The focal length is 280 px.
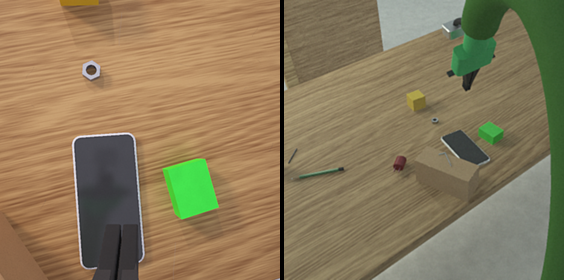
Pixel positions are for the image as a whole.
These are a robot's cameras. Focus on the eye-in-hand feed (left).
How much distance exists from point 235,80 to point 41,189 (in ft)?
0.87

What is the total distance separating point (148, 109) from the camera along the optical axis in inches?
12.97

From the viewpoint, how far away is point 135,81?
0.33 meters

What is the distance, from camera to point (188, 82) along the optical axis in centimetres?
33.7

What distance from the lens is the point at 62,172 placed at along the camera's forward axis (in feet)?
1.03

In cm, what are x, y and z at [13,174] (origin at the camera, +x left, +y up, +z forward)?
(14.0, -3.8, 30.6)

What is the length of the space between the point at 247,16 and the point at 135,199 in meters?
0.27

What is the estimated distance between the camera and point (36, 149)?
311 millimetres

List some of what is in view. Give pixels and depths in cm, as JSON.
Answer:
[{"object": "phone", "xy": [105, 190], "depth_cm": 30.9}, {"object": "nut", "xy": [91, 65], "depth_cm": 31.7}, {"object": "block", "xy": [190, 188], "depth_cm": 30.1}]

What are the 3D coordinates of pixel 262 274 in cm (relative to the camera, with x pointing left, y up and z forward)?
(-14.9, -16.3, 33.5)

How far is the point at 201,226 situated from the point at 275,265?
0.11 m

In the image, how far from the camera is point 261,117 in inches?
13.65

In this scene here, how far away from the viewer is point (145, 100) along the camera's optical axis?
33.0 cm

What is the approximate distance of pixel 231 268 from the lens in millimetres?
330
